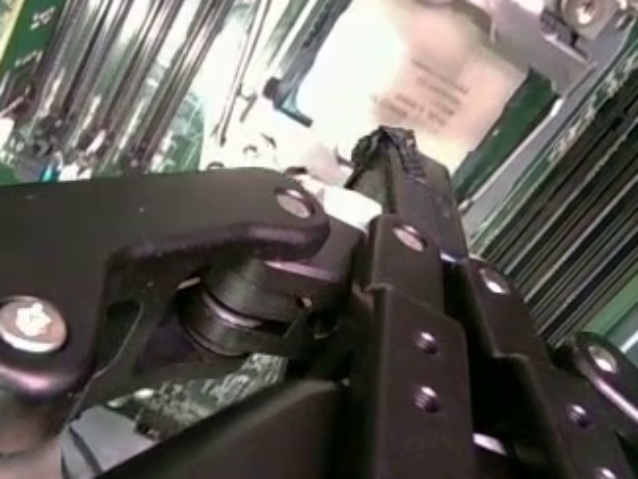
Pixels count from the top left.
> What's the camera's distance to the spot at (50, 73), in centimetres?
The depth is 18.6 cm.
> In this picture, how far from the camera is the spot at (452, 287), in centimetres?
I'd estimate 12.7 cm.
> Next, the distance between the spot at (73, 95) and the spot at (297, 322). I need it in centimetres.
~10.3 cm
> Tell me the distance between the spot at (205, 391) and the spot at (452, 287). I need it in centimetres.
I get 13.7 cm.
